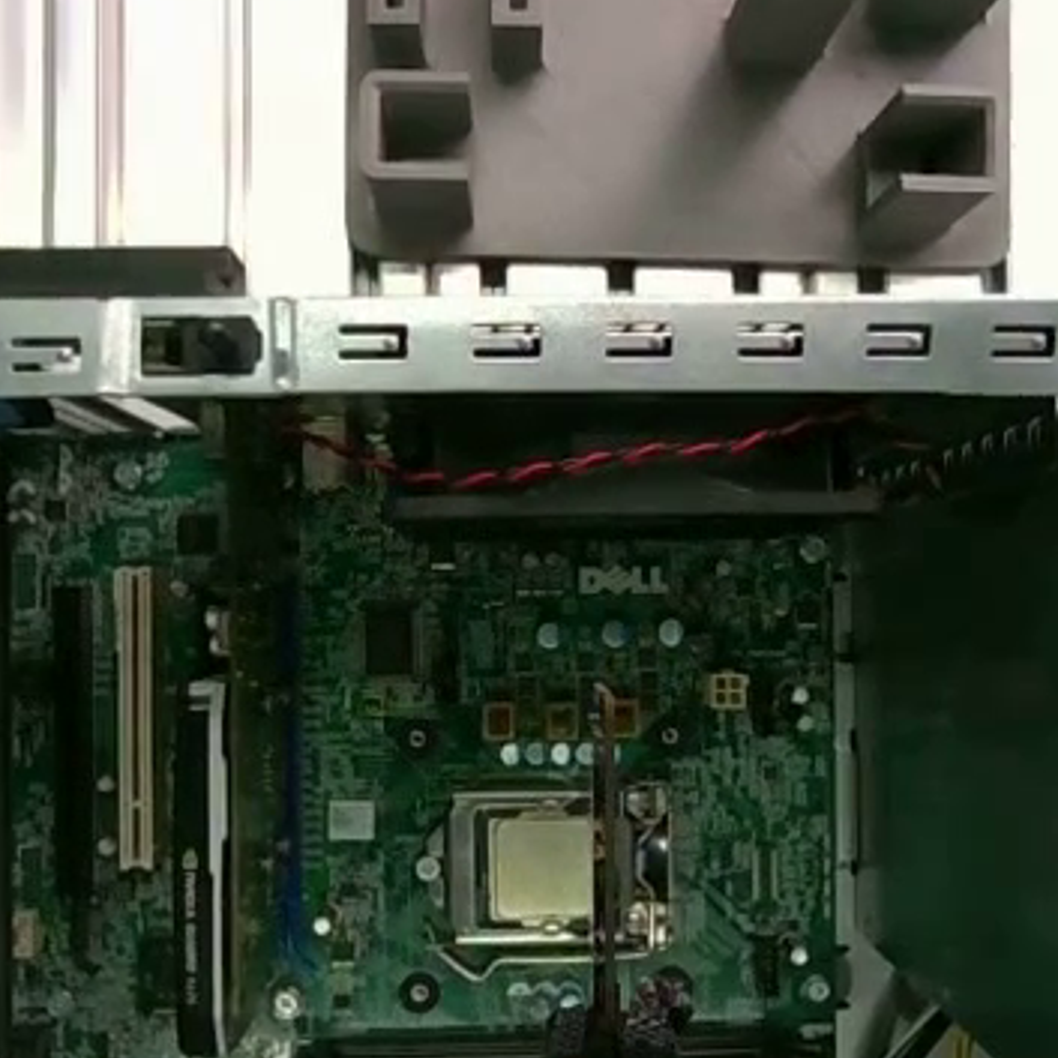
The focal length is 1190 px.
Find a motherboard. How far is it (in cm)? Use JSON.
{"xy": [304, 717], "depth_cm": 34.9}
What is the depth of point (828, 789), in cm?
35.5
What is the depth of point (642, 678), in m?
0.353
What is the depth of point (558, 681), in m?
0.352
